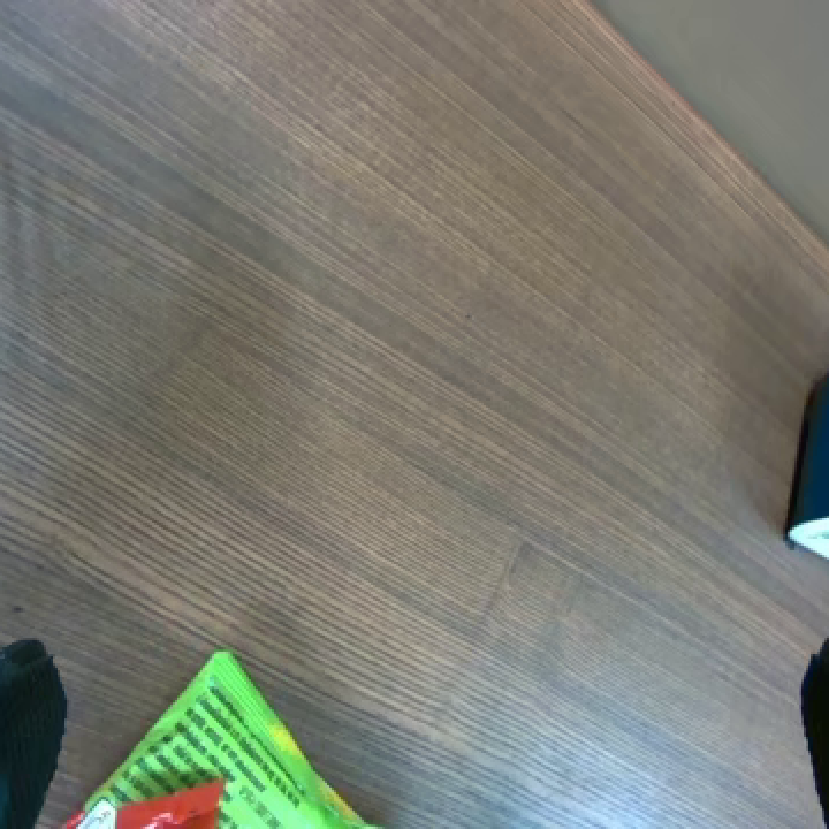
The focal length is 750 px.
**Question:** Is the pale green packet at pixel x=217, y=738 right of the gripper or left of it?
**Answer:** left

**Question:** How much farther forward along the gripper's pointing direction is the pale green packet at pixel x=217, y=738 than the fingertips, in mm?
**Answer:** 93 millimetres

